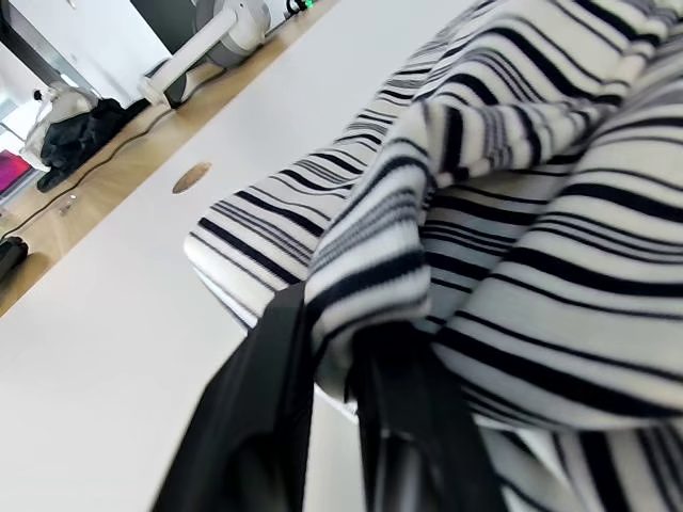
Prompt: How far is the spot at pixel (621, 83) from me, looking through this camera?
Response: 11.3cm.

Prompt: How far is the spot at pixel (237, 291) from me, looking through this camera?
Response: 11.5cm.

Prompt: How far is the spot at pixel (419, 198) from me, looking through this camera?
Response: 7.6cm.

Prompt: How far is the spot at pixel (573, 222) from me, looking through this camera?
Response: 8.8cm.

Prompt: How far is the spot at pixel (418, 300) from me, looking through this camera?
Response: 6.5cm.

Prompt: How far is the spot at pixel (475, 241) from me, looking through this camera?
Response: 10.2cm.

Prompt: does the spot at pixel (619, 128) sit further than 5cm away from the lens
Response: Yes.

